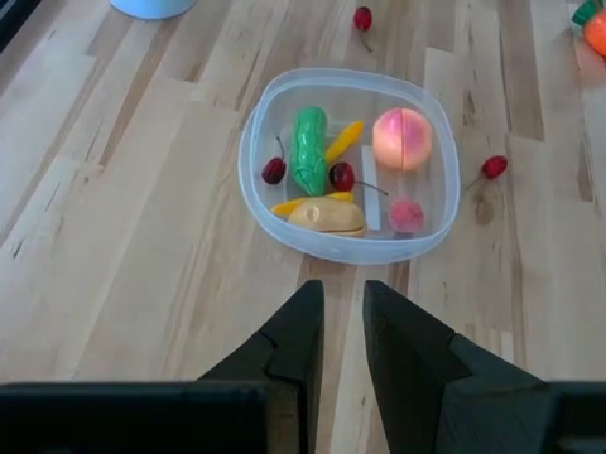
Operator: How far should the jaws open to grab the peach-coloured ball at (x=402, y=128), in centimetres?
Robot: 4.9 centimetres.
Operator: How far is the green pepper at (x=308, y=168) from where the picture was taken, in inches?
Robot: 12.9 inches.
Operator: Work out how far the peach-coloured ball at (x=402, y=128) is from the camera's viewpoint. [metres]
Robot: 0.337 metres.
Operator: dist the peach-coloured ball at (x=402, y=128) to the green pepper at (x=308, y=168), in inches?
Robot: 3.4 inches.
